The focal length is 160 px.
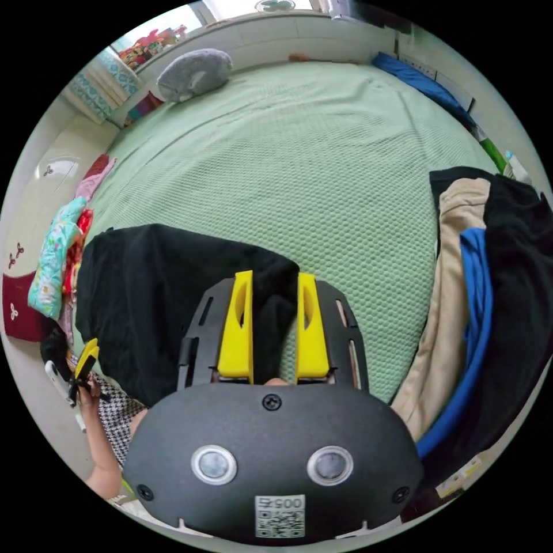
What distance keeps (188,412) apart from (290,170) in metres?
0.261

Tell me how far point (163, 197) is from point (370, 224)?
1.183ft

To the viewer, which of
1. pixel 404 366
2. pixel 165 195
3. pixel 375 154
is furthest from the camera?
pixel 165 195

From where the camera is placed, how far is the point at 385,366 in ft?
0.470

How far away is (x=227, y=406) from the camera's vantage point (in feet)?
0.141

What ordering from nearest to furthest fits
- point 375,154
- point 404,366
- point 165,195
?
point 404,366 < point 375,154 < point 165,195

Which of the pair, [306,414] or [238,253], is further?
[238,253]

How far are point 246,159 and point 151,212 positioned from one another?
0.715 ft

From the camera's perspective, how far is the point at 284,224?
18.6 cm

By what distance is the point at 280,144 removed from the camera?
211 millimetres

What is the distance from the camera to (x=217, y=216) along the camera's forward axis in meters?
0.213

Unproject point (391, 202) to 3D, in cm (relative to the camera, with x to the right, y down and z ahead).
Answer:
(14.6, -9.8, 16.1)

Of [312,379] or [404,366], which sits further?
[404,366]

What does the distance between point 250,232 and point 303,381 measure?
0.578ft

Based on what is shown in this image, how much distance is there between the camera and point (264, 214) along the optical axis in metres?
0.195

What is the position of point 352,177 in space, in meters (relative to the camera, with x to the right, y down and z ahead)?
(0.100, -0.136, 0.176)

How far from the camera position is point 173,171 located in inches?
10.19

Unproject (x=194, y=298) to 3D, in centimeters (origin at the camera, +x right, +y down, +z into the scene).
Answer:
(-10.9, 2.4, 19.3)

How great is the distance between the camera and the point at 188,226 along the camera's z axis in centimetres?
22.4

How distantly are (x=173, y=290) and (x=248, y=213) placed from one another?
5.95 inches

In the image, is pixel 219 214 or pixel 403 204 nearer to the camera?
pixel 403 204

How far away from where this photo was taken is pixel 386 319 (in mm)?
149

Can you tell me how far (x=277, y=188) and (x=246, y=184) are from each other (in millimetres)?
50
